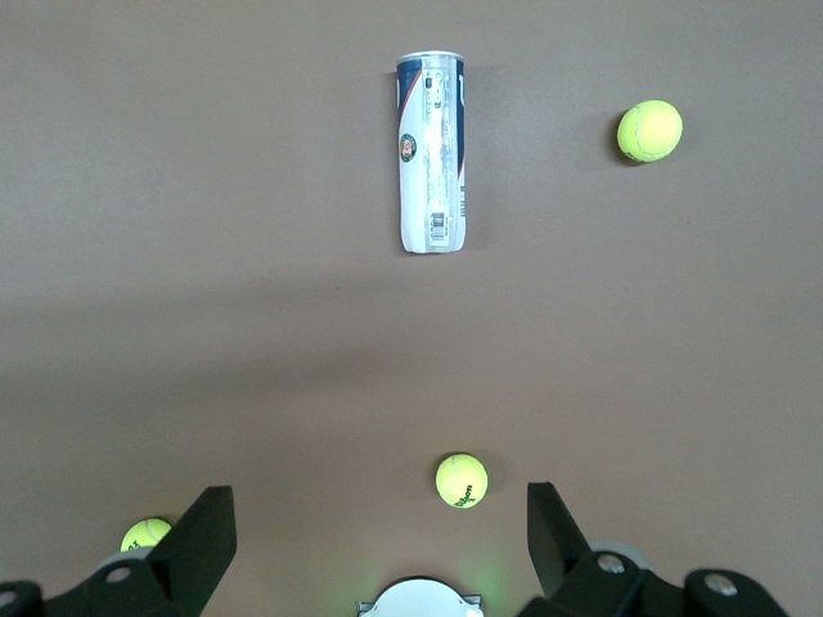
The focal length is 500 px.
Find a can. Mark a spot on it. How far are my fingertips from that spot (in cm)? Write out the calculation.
Where the fingertips would meet: at (381, 491), depth ≈ 16.4 cm
Can: at (430, 76), depth ≈ 51.5 cm
Forward = object depth - fingertip depth = 51.5 - 16.4 = 35.1 cm
Right of the fingertips ≈ 2.7 cm
Down from the fingertips ≈ -30.3 cm
Total distance = √(forward² + right² + down²) = √(35.1² + 2.7² + (-30.3)²) = 46.4 cm
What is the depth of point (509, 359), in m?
0.66
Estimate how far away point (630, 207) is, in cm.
61.5
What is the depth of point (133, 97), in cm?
58.5
